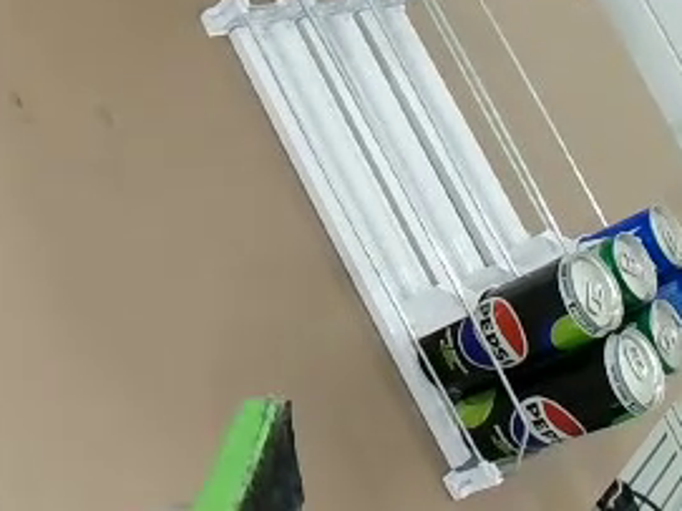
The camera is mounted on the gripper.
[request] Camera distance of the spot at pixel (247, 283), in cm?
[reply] 56.3
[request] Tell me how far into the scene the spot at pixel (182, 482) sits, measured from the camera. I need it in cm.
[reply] 48.1
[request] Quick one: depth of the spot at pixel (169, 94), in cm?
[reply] 57.4
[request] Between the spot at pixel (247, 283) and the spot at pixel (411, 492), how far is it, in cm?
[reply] 17.4
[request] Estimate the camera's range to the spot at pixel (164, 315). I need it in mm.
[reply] 512
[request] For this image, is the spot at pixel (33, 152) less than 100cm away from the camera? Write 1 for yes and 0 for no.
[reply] 1
